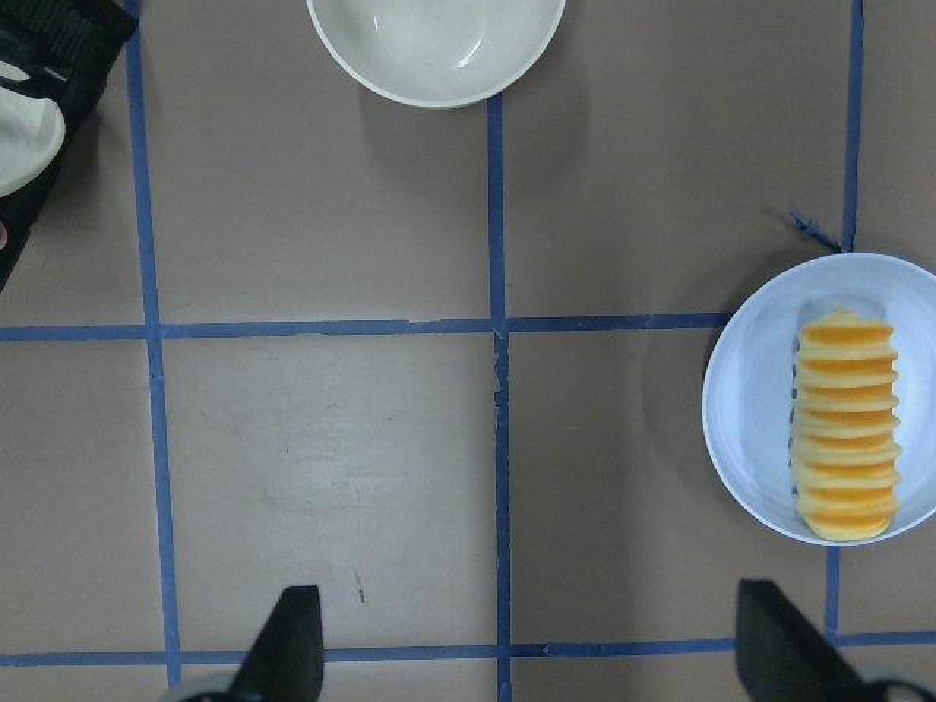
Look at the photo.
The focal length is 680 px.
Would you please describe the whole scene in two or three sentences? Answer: A greyish-brown surface is marked into a grid with blue lines. On the right, a white dish holds a ridged yellow and orange food item, and a white bowl is partly visible at the top. Dark gripper fingers show at the bottom edge, and a black object with a white part is in the upper left corner.
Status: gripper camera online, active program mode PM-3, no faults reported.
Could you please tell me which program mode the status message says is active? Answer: Program mode PM-3.
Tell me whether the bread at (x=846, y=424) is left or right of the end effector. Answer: right
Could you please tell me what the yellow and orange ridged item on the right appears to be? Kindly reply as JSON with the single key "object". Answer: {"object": "bread or pastry"}
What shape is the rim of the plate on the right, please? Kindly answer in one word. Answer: Round
